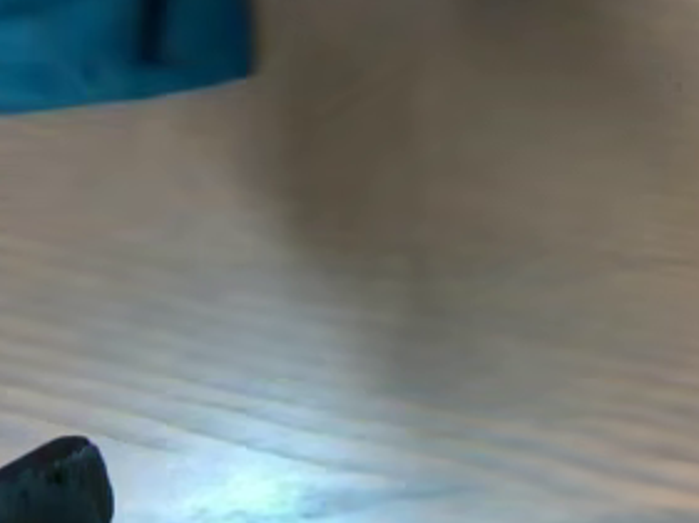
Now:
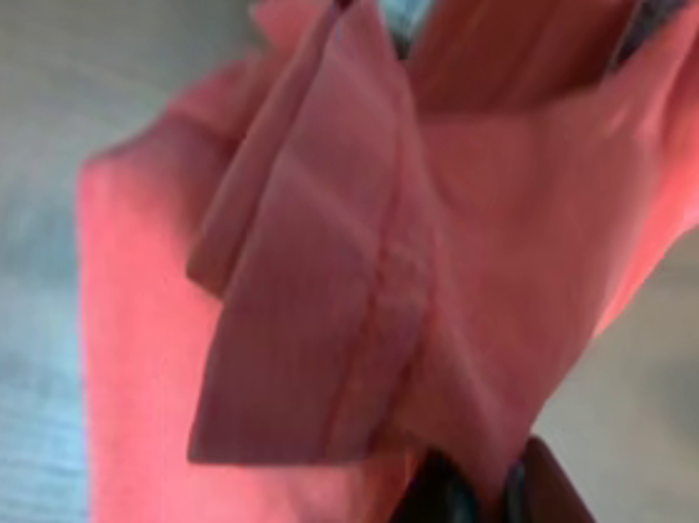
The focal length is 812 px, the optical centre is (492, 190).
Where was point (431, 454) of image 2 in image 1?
on the gripper
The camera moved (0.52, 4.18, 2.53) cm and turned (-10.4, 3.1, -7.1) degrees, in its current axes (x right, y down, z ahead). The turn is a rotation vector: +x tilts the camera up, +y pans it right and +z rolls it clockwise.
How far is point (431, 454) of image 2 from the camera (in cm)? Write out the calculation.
Same point in image 1: it moves with the camera, so can't triangulate
Depth by eye ≈ 8.5 cm
